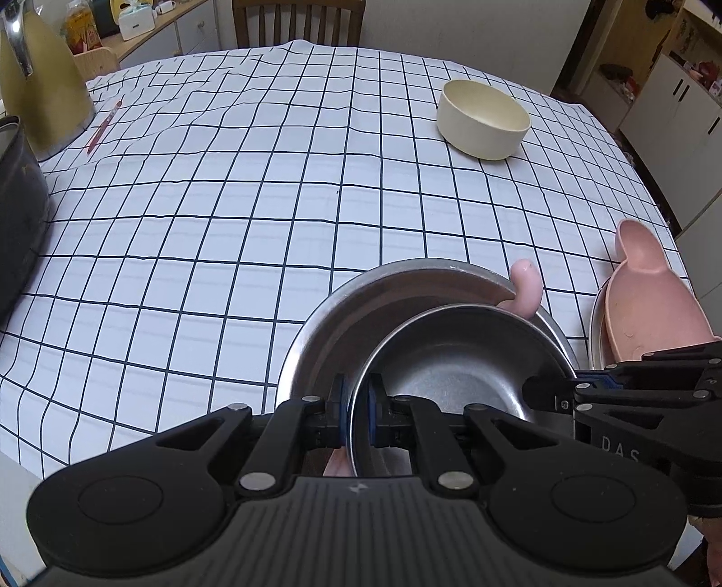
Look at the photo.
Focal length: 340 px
I'd like the distance from the camera to the surface at (523, 402). 0.170 meters.
Locate the checked tablecloth with one point. Write "NOT_FOUND" for anything that's not in the picture. (253, 199)
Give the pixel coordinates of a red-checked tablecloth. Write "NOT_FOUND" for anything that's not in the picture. NOT_FOUND
depth from camera for the small steel bowl at (456, 361)
Write "NOT_FOUND" for anything that's not in the picture. 0.176 meters.
